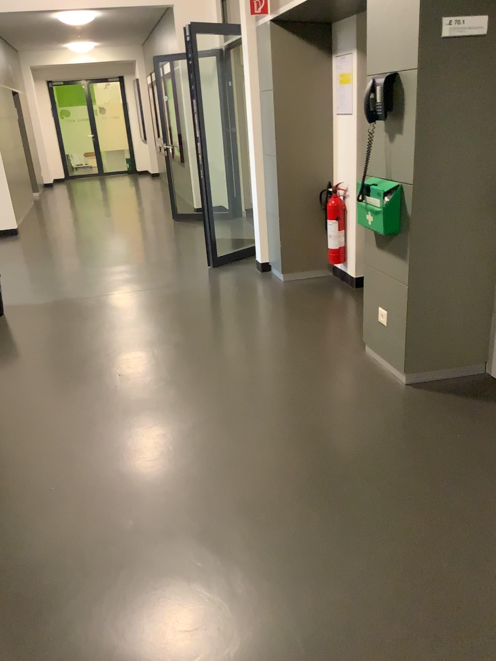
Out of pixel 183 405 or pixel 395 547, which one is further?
pixel 183 405

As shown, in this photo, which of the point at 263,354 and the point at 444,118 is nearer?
the point at 444,118

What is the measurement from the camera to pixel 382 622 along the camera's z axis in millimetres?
1668

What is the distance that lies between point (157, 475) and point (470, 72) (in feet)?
7.56

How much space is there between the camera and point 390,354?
10.3 ft

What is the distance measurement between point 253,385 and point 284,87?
256 cm

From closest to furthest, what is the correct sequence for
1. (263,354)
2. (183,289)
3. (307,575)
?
(307,575)
(263,354)
(183,289)

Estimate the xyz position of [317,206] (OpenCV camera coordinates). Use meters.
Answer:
(0.62, -1.03, 4.83)

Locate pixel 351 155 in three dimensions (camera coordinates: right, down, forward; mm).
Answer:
(829, -1337, 4363)

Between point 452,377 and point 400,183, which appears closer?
point 400,183

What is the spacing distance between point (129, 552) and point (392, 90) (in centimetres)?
237

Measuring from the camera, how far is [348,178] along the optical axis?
440 cm

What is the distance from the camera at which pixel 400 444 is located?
2525mm

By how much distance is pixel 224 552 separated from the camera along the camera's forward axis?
78.1 inches

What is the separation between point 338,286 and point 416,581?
320 centimetres

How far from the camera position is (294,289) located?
4770mm

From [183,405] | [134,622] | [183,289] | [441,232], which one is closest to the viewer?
[134,622]

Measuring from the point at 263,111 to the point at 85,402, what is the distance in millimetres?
2896

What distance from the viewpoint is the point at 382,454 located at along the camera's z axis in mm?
2463

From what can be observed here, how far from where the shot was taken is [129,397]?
10.2 feet

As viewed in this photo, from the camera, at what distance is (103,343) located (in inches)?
154

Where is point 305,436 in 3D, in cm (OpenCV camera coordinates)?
(28, 55, 265)

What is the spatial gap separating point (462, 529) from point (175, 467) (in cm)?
122
